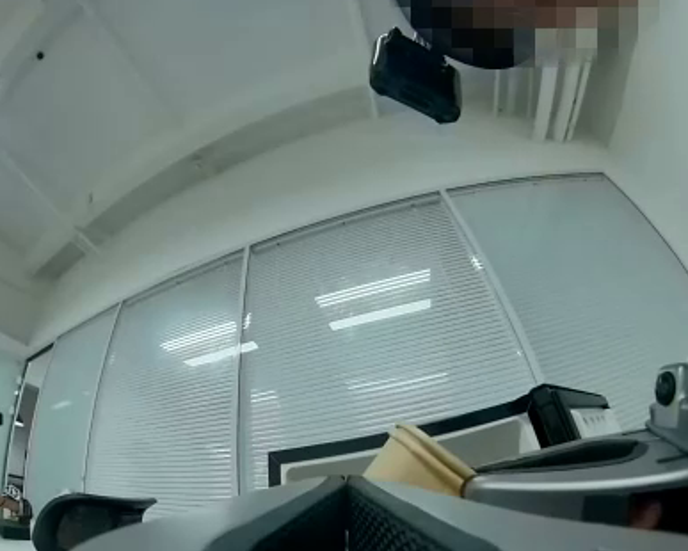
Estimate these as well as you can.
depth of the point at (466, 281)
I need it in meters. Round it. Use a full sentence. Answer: From the look of it, the point at (466, 281) is 1.02 meters from the camera.
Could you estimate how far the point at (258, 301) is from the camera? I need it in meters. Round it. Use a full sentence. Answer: The z-distance from the camera to the point at (258, 301) is 1.22 meters.
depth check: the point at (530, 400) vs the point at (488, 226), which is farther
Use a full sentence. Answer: Of the point at (530, 400) and the point at (488, 226), the camera is farther from the point at (488, 226).
